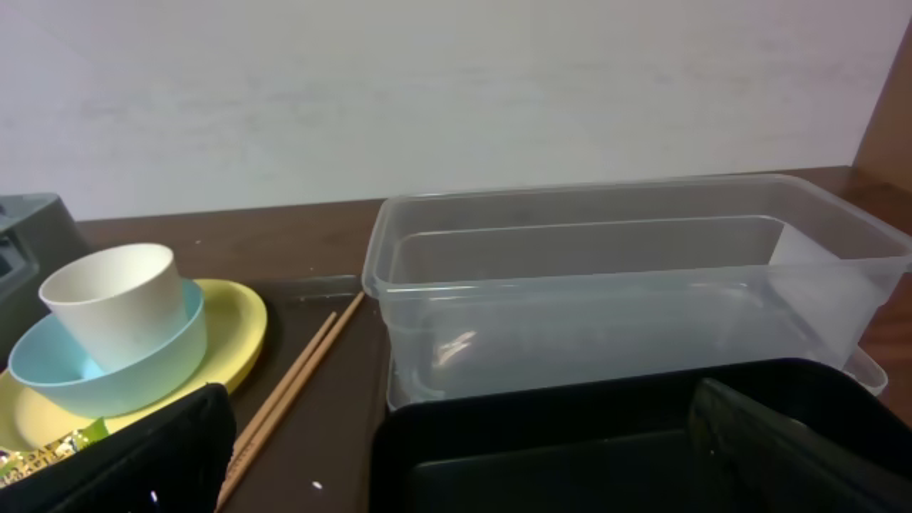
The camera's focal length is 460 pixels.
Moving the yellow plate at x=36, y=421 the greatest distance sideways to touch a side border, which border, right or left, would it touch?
right
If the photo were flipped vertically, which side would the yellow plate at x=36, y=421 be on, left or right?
left
